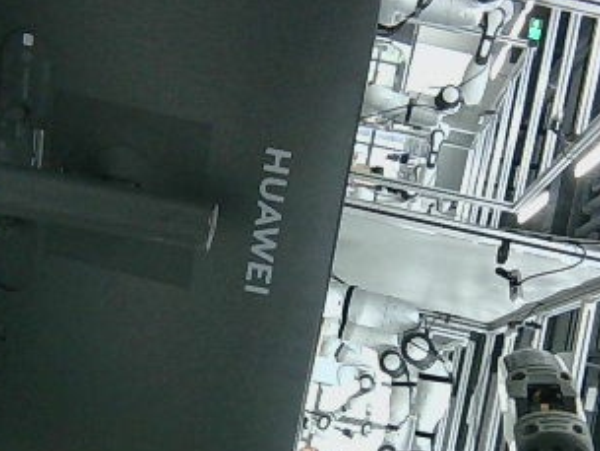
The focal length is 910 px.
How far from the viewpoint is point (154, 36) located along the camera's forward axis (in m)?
0.67

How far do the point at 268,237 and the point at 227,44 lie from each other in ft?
0.46

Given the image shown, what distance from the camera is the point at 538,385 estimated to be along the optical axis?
225 millimetres

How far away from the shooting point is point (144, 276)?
713mm

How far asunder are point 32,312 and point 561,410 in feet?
1.97

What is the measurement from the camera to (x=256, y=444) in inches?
28.29

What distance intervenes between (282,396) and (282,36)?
26.9 centimetres

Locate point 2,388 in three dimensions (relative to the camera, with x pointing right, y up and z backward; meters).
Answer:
(-0.249, -0.137, -0.771)

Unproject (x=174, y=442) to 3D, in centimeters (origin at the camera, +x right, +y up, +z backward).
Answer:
(-10.3, -17.6, -73.7)

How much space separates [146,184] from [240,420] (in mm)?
198

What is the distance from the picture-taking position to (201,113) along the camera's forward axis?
0.68 metres

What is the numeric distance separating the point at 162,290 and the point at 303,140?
0.16 m

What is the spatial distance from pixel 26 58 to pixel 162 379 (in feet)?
0.86

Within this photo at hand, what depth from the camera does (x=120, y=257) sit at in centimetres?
71.3

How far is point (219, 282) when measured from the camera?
69.8 centimetres

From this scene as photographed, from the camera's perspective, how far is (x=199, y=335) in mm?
711

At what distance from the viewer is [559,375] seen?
227mm

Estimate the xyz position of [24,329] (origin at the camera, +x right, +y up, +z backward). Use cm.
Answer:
(-22.3, -8.5, -75.1)
